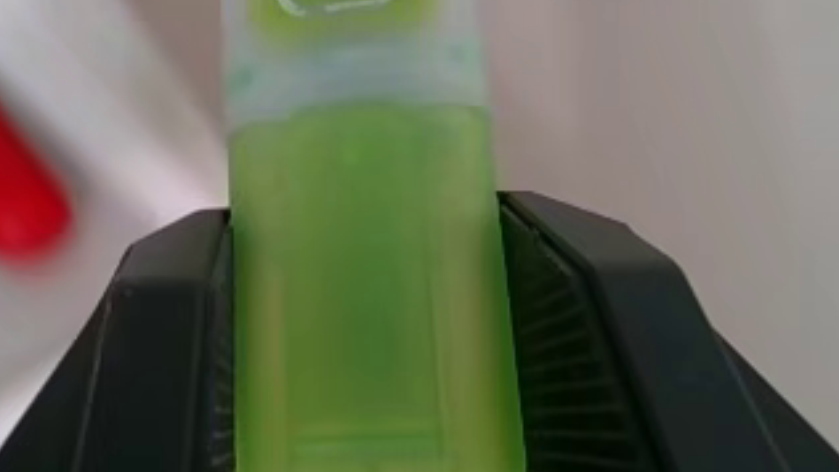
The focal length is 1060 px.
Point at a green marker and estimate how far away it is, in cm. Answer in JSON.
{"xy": [375, 348], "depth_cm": 8.6}
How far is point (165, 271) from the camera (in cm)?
7.9
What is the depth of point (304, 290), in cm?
8.8
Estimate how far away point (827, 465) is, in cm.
6.3
